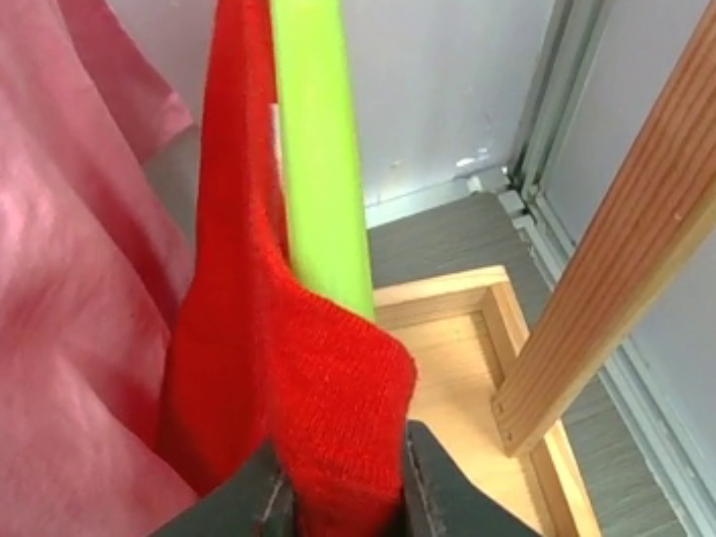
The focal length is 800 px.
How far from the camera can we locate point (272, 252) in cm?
12.3

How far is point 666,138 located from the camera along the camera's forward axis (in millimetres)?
298

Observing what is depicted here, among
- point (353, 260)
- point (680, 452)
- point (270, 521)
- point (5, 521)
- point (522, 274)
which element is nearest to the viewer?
point (270, 521)

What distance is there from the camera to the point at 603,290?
0.376 metres

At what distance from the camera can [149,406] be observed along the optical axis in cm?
29.3

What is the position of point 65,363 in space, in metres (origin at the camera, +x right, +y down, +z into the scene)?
(-0.087, 0.028, 0.235)

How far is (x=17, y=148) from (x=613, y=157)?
51.9 centimetres

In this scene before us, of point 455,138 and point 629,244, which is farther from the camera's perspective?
point 455,138

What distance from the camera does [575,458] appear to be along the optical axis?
0.599m

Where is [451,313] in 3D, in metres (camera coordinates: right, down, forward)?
(0.076, 0.037, 0.647)

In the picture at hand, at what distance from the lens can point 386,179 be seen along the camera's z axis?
0.715 meters

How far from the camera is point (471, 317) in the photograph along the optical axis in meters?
0.655

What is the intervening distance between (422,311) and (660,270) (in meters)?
0.318

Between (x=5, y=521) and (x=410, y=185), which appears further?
(x=410, y=185)

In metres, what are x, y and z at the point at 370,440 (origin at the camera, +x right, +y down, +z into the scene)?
(0.002, 0.025, 0.112)

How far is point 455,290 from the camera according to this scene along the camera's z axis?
62.0 centimetres

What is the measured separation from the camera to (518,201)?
2.470ft

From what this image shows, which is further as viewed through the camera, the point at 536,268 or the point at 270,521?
the point at 536,268

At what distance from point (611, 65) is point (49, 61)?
1.509 feet

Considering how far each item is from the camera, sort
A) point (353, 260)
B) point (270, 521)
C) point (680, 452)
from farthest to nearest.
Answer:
point (680, 452) > point (353, 260) > point (270, 521)

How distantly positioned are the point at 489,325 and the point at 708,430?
19.4 cm

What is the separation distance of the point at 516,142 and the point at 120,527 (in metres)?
0.586

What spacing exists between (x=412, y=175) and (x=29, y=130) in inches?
19.93
